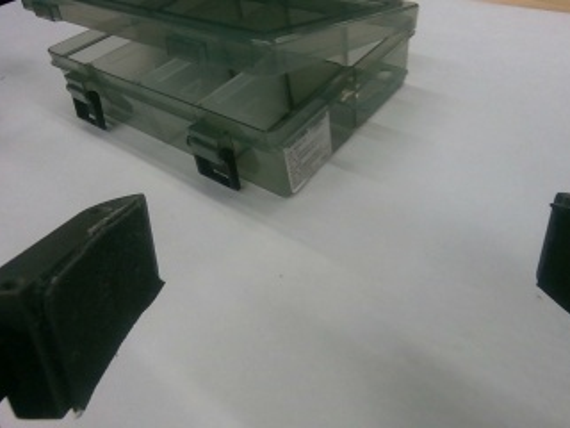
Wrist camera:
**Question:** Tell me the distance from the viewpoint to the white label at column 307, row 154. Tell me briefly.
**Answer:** Depth: 19 cm.

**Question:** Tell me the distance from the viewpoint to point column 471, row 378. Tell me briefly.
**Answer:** Depth: 12 cm.

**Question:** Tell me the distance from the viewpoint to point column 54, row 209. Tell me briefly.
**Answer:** Depth: 22 cm.

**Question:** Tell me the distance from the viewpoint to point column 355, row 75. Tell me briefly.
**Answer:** Depth: 19 cm.

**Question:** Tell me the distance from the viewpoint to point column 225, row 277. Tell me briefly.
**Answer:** Depth: 17 cm.

